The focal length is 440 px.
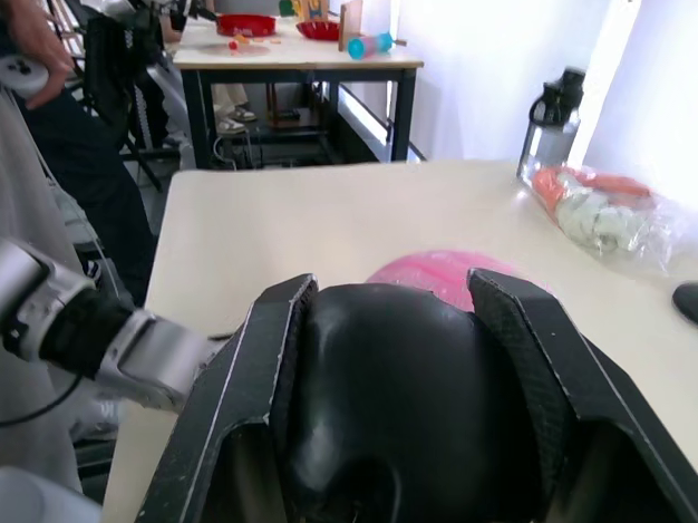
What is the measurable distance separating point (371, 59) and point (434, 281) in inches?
54.22

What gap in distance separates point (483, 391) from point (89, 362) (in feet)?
1.048

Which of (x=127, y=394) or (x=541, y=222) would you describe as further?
(x=541, y=222)

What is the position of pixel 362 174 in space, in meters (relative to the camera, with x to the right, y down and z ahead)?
(0.027, -0.166, 0.830)

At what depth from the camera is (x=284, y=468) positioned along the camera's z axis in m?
0.063

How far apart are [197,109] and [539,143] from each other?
1.101 meters

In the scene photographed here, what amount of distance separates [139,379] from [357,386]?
0.294 metres

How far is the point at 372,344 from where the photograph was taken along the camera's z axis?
72mm

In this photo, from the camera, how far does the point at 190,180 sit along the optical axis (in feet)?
2.563

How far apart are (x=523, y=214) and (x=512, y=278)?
2.276ft

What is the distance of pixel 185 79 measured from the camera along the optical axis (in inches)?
53.58

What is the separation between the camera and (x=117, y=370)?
0.306 meters

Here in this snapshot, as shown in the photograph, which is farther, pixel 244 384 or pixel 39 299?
pixel 39 299

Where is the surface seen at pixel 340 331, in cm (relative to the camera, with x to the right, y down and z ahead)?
(-0.1, 1.2, 7.5)

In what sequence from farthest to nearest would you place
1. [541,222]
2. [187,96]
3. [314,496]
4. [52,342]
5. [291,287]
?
1. [187,96]
2. [541,222]
3. [52,342]
4. [291,287]
5. [314,496]

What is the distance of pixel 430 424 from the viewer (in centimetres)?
6.3

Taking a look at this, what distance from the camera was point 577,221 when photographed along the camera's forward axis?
63.4cm

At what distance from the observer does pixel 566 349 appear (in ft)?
0.209

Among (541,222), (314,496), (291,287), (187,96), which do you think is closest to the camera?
(314,496)

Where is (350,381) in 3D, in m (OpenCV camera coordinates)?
(0.000, 0.019, 0.068)

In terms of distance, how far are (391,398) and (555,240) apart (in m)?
0.671

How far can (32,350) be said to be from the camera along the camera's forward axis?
30.2 centimetres
